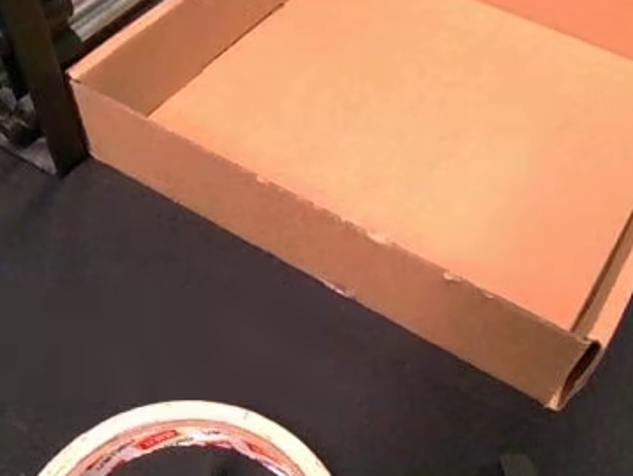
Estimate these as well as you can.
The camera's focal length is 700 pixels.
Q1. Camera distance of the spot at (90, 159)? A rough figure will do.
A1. About 28 cm

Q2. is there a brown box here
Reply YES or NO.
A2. YES

